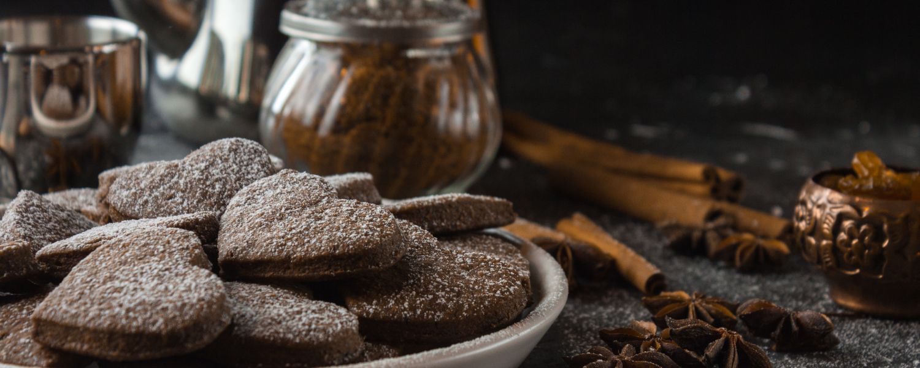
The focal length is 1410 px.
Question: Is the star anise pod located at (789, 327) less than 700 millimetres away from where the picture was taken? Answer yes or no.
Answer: yes

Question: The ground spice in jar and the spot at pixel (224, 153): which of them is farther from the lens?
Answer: the ground spice in jar

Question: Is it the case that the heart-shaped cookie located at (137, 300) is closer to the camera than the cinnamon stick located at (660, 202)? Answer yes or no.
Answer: yes

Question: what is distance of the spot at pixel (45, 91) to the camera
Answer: roughly 476 millimetres

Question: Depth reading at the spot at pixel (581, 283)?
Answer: roughly 449 millimetres

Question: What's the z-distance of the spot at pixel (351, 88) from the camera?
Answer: roughly 468 millimetres

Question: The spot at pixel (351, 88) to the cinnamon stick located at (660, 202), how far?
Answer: roughly 124 millimetres

